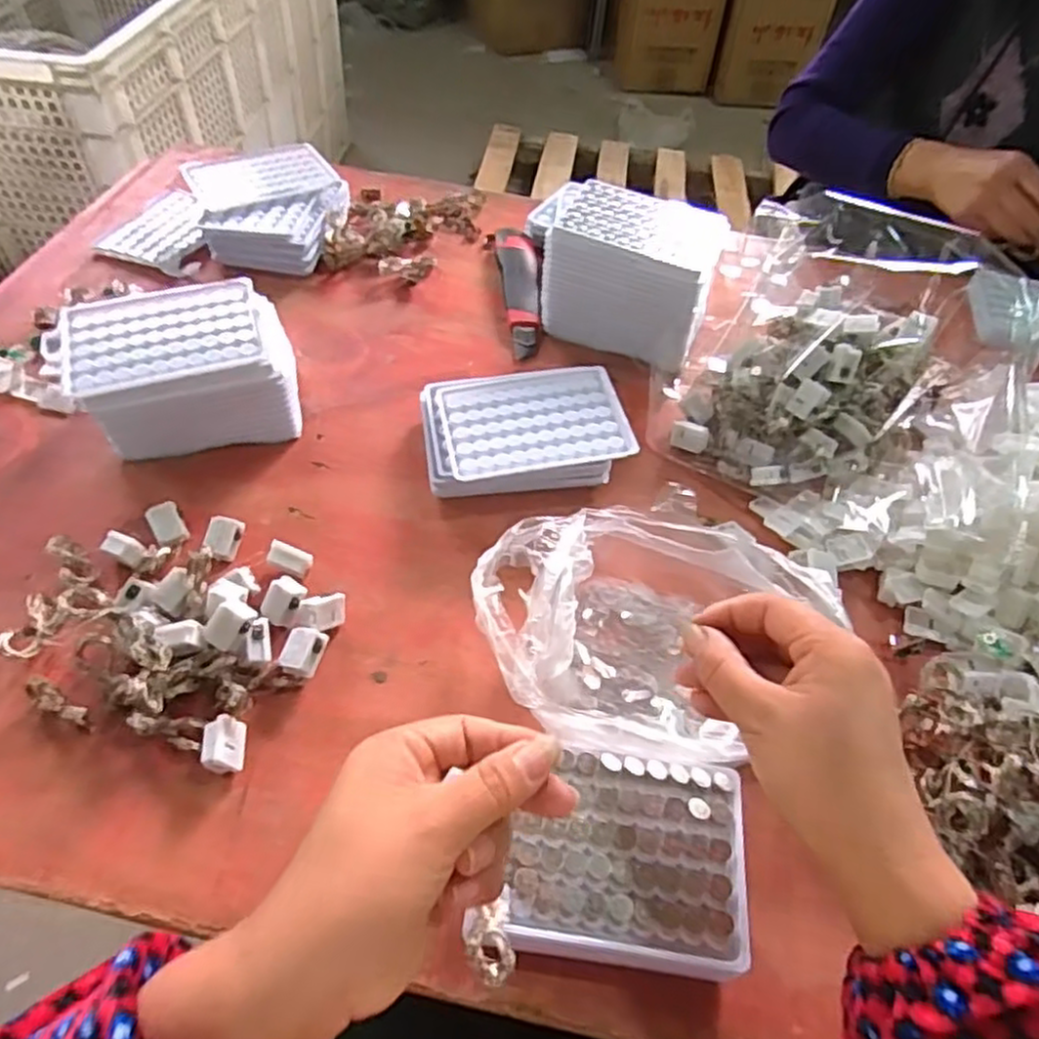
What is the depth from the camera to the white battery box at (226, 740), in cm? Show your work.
Edges: (223, 714), (223, 775)
Real size parallel to the image plane ≈ 3.3 cm
Size in the image = 775 - 714 = 61 px
Focal length ≈ 720 px
Depth = focal length * real size / size in the image = 720 * 3.3 / 61 = 39.0 cm
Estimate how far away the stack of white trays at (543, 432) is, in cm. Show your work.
Edges: (424, 444), (627, 421)
Real size parallel to the image plane ≈ 15.1 cm
Size in the image = sqrt((627 - 424)^2 + (444 - 421)^2) = 204 px
Depth = focal length * real size / size in the image = 720 * 15.1 / 204 = 53.3 cm
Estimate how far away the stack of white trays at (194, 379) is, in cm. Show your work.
Edges: (63, 387), (294, 355)
Real size parallel to the image plane ≈ 17.2 cm
Size in the image = sqrt((294 - 63)^2 + (387 - 355)^2) = 233 px
Depth = focal length * real size / size in the image = 720 * 17.2 / 233 = 53.2 cm
